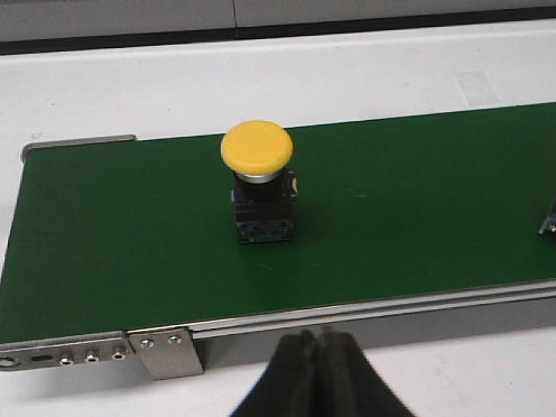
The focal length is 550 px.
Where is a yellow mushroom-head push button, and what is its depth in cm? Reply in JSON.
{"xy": [256, 148], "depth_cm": 29.2}
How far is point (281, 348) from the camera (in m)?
0.111
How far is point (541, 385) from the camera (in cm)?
36.7
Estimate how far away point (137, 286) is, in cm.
32.7
